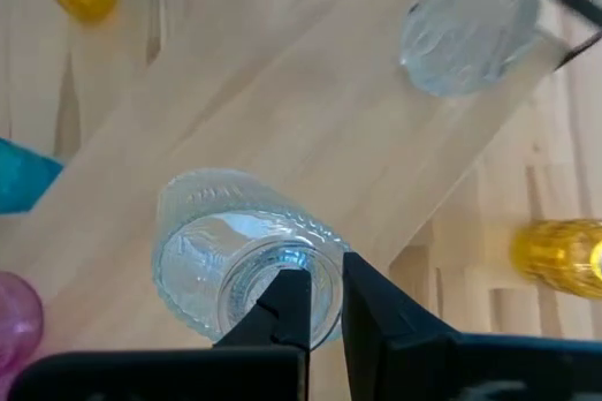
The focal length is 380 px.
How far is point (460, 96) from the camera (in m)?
0.216
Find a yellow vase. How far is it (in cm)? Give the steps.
Location: (584, 255)
Edge pixels: (578, 220), (578, 294)
Apparent size = 294 - 220 = 74 px
Real size: about 5.4 cm
Depth = focal length * real size / apparent size = 380 * 5.4 / 74 = 27.7 cm
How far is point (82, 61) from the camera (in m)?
0.406
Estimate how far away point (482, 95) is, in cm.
21.7
